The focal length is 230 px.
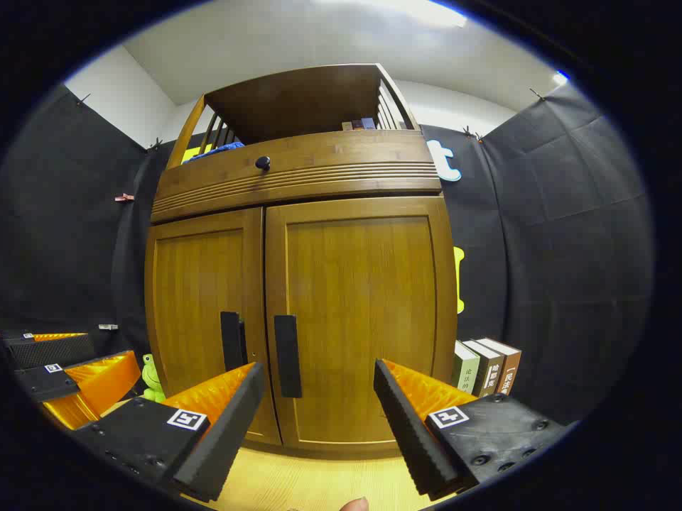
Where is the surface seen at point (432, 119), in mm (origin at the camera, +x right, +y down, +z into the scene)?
(666, -1060, 1226)

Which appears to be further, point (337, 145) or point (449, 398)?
point (337, 145)

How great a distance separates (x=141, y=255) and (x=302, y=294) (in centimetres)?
98.9

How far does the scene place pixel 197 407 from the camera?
0.069m

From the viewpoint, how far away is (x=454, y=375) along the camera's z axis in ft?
1.335

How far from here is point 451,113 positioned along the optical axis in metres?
1.354

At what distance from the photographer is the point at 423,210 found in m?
0.331

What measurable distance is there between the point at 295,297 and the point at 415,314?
0.593ft

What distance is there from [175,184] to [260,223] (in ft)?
0.810

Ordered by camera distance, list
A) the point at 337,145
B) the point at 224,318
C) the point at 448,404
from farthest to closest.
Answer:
the point at 337,145
the point at 224,318
the point at 448,404

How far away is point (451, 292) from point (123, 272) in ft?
4.029

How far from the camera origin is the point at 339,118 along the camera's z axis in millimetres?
745

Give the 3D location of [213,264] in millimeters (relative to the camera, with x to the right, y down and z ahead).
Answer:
(-217, 16, 345)

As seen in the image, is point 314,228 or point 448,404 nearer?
point 448,404

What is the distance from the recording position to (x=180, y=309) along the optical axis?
1.115ft

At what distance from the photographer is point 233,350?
306 mm

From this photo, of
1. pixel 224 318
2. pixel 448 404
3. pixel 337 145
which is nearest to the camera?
pixel 448 404

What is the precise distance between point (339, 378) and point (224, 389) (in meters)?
0.255

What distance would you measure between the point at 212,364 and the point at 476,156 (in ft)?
4.900

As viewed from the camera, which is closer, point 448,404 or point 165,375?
point 448,404

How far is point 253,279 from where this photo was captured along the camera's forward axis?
33.5 centimetres

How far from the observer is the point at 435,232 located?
323 millimetres

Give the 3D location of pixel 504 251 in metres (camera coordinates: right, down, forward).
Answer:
(0.801, -0.027, 0.905)
